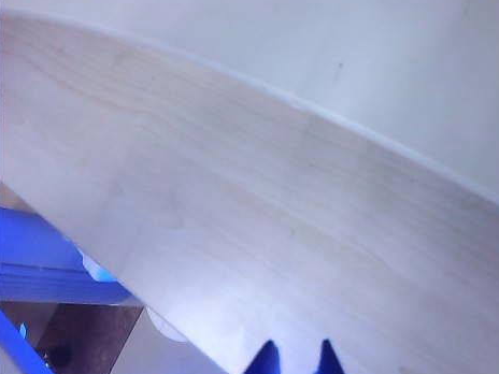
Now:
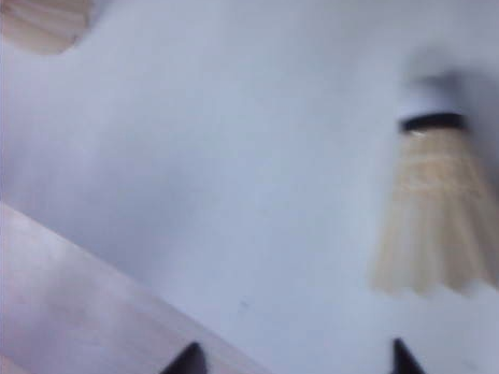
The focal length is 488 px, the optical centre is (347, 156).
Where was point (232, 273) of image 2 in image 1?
[326, 41]
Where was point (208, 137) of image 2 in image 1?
out of view
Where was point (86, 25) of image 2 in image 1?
out of view
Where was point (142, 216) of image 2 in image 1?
[246, 12]
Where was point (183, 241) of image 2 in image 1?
[281, 24]
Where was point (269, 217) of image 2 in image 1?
out of view
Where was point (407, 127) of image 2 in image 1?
out of view
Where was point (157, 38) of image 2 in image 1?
out of view
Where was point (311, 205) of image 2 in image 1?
out of view
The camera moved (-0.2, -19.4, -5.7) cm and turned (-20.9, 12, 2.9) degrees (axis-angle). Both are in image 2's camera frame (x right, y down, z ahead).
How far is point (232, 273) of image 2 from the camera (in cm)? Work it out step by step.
In image 1: (326, 41)
Lens distortion: small
Without the rotation = (326, 41) rotated by (20.9, -12, -2.9) degrees = (194, -180)
Disparity in y = -180 − 273 = -453 px
Pixels from centre = -180 − 156 = -336 px
Depth = (focal length × move down − pixels from centre × move ahead) / disparity = (488 × (-19.4) − (-336) × (-5.7)) / (-453) = (-9467.2 − 1915.2) / (-453) = -11382.4 / (-453) = 25.1 cm
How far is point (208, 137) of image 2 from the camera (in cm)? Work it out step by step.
In image 1: out of view, so can't triangulate
Depth by eye ≈ 24.9 cm
